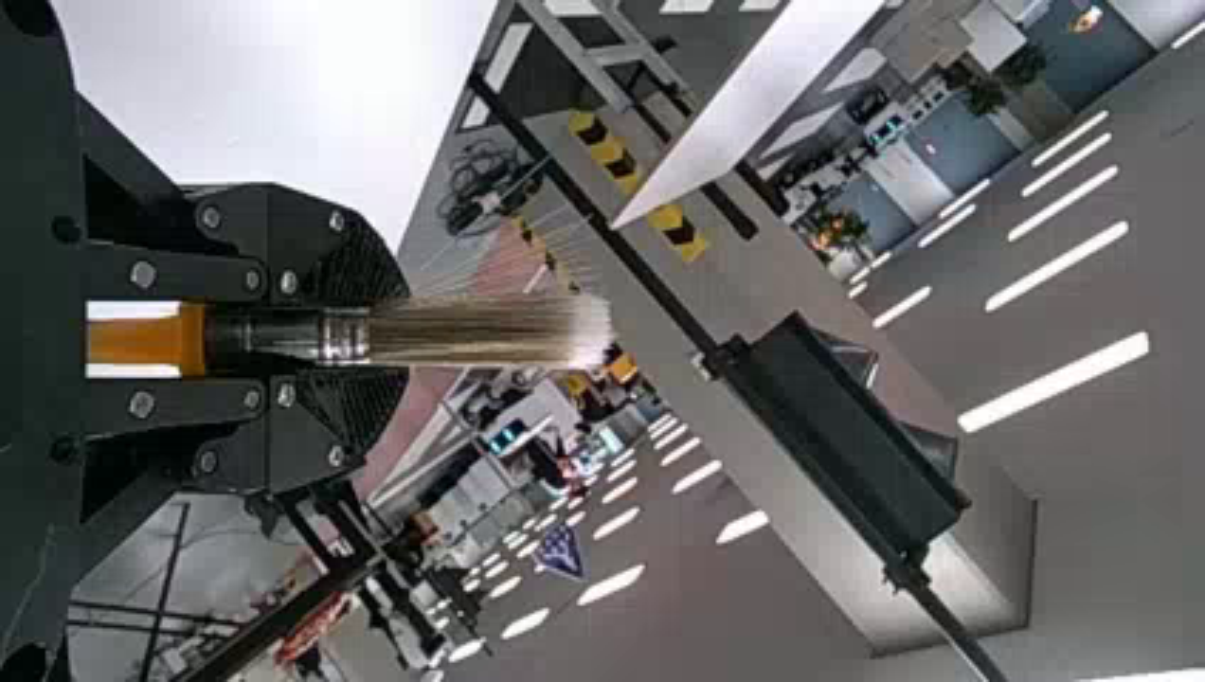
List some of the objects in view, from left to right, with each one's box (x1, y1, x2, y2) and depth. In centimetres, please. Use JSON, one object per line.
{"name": "black cable bundle", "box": [438, 139, 540, 236], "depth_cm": 253.6}
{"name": "yellow black striped barrier", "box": [568, 111, 708, 264], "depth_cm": 255.6}
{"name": "green potted plant", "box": [810, 207, 870, 256], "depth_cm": 1120.9}
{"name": "green potted plant", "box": [963, 77, 1006, 117], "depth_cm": 1084.2}
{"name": "green potted plant", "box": [995, 43, 1049, 91], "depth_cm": 1053.3}

